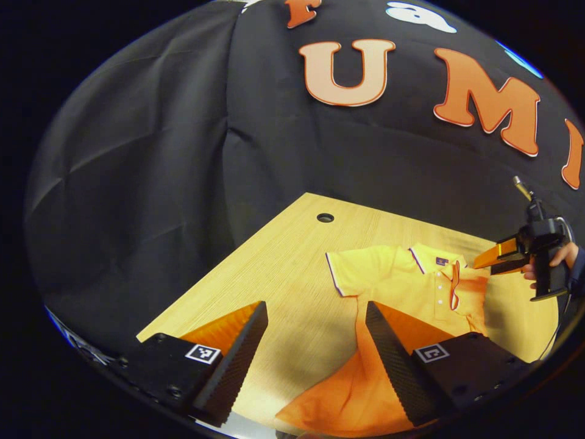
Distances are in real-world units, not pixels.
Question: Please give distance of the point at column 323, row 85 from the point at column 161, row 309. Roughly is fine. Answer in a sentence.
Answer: The straight-line distance between the point at column 323, row 85 and the point at column 161, row 309 is 109 cm.

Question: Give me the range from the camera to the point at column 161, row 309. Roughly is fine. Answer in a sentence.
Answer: The estimated depth of the point at column 161, row 309 from the camera is 58 cm.

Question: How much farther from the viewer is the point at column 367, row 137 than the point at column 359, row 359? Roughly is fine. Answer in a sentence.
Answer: The depth of the point at column 367, row 137 minus the depth of the point at column 359, row 359 comes out to 30 cm.

